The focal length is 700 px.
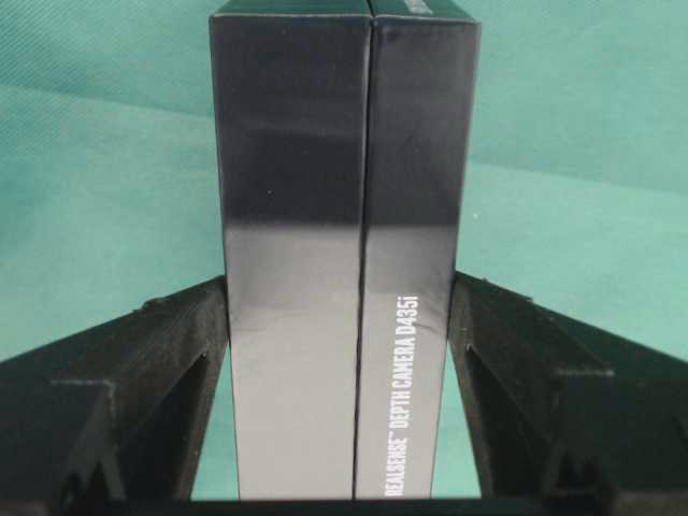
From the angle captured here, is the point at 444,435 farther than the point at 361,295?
Yes

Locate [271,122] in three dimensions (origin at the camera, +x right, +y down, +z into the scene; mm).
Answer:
(-12, -26, 125)

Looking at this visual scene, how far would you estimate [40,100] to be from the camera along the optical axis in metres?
0.261

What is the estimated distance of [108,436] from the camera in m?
0.093

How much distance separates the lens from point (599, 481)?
0.266ft

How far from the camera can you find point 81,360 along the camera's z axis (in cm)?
10.0

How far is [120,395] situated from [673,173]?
9.11 inches

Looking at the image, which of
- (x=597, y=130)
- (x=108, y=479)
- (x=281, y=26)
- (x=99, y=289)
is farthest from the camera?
(x=99, y=289)

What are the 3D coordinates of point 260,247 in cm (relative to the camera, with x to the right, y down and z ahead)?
(-1.6, -0.4, 14.0)

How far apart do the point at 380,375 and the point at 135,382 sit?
0.220 feet

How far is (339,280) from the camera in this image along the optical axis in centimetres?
14.5

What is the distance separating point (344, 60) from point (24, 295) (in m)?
0.224

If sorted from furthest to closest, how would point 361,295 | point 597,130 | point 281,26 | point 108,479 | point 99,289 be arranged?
point 99,289, point 597,130, point 361,295, point 281,26, point 108,479

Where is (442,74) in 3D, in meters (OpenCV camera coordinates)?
(0.019, -0.035, 0.126)

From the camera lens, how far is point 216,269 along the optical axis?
0.936ft

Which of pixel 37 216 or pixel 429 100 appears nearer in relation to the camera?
pixel 429 100

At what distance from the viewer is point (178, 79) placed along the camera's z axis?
0.839ft

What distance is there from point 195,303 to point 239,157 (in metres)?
0.028

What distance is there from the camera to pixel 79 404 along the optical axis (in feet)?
0.284

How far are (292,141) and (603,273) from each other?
0.622ft

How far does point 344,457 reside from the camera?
6.60 inches

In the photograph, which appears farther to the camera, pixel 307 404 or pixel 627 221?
pixel 627 221

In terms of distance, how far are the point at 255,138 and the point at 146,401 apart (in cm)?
5.0
